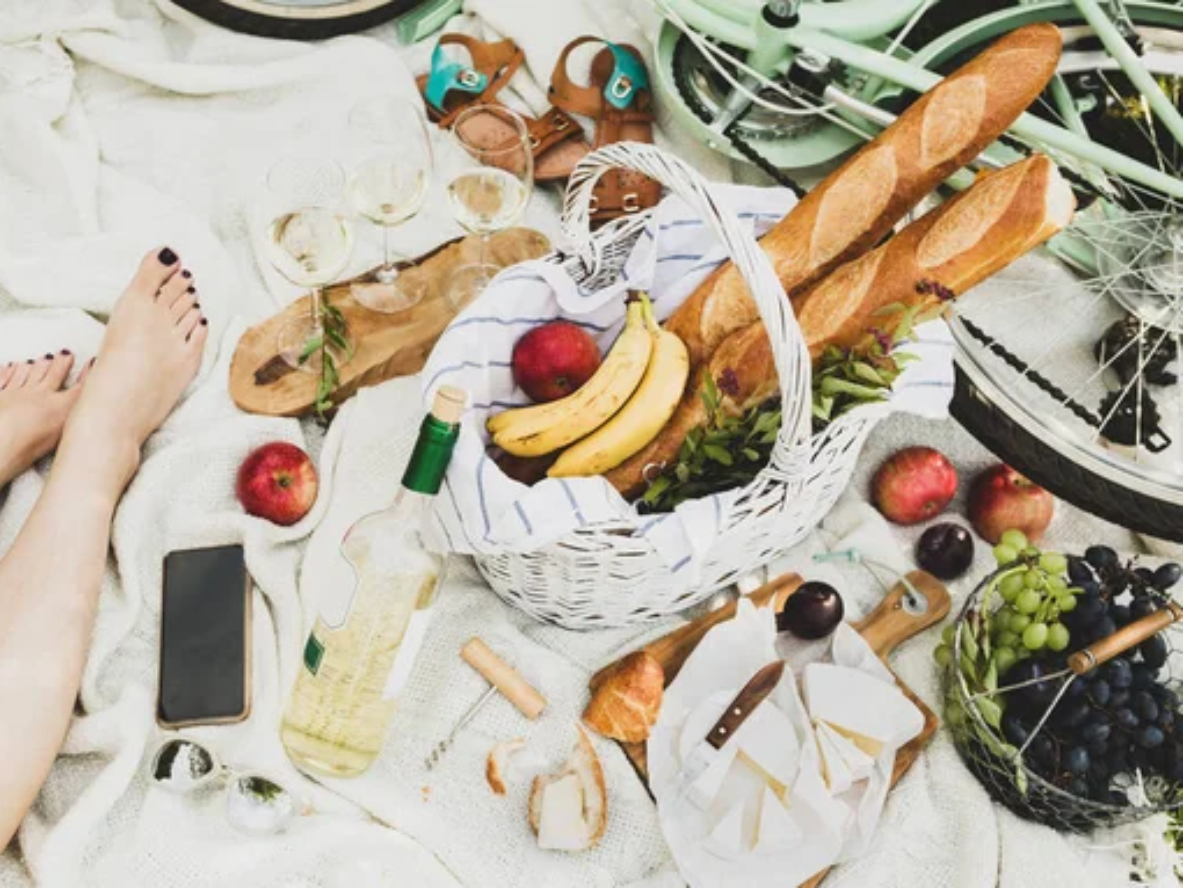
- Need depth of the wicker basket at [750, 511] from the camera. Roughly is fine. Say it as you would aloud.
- one hundred thirty-five centimetres
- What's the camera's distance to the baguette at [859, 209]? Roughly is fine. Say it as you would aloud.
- one hundred forty-two centimetres
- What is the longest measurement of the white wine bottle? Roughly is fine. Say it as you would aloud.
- thirty-one centimetres
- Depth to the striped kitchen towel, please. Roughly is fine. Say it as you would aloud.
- one hundred forty-eight centimetres
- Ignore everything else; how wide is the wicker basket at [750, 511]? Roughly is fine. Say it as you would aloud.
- thirty-three centimetres
